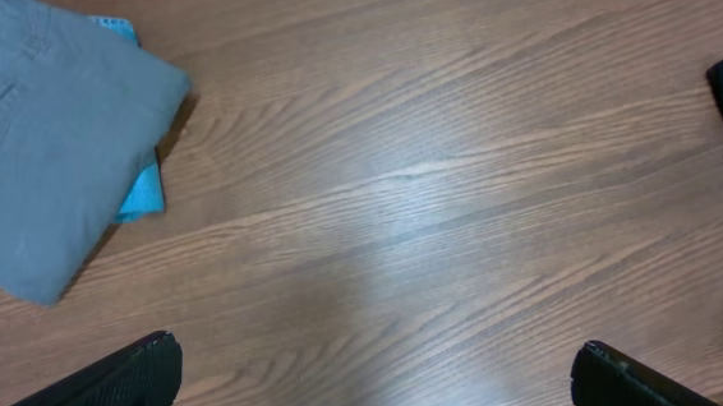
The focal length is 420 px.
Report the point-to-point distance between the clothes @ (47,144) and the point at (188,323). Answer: 0.228 m
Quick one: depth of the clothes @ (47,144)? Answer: 0.414 m
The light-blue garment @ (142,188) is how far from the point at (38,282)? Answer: 0.138 m
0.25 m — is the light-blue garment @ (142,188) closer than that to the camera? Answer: nope
